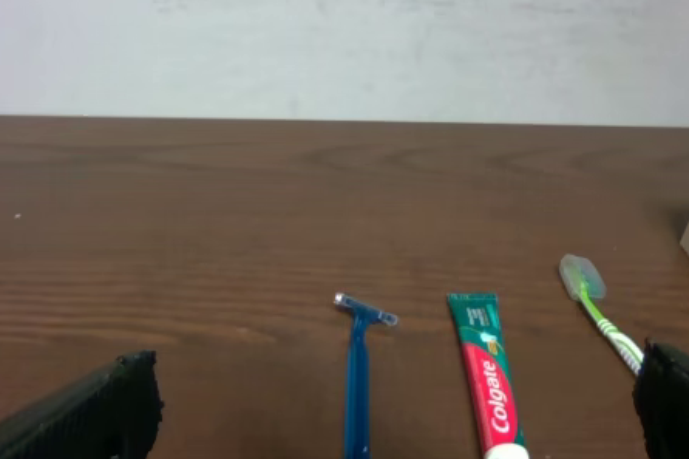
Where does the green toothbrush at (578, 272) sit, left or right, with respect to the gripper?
Right.
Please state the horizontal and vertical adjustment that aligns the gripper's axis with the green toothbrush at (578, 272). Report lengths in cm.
14.3 centimeters to the right / 14.3 centimeters down.
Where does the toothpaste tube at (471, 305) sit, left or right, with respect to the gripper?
Right.
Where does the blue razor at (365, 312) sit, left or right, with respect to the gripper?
Left.
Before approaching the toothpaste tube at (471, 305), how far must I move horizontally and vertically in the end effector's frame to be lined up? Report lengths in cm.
5.8 centimeters to the right / 14.5 centimeters down.
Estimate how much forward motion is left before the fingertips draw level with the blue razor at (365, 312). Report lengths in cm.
About 19.9 centimeters.
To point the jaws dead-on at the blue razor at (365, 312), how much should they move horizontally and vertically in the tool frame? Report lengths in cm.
1.4 centimeters to the left / 14.8 centimeters down.
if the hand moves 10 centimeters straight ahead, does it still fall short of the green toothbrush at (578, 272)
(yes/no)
Yes.
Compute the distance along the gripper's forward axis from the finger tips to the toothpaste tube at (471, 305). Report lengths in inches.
About 8.0 inches.
